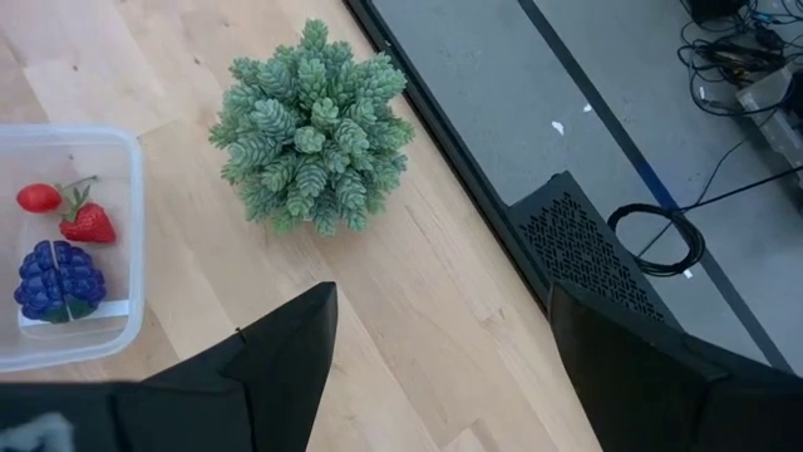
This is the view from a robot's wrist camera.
the pale-green spiky ball lateral offset from jaws: left: 7 cm
Up/down (gripper camera) from the gripper axis to the pale-green spiky ball: up
fingertip-to-strawberry at (84, 226) lateral offset: left: 26 cm
Euclidean distance to the red berry at (38, 196) from fingertips: 36 cm
fingers to the strawberry at (84, 226) forward along the gripper's pointing direction: 20 cm
fingertip approach offset of the pale-green spiky ball: 16 cm
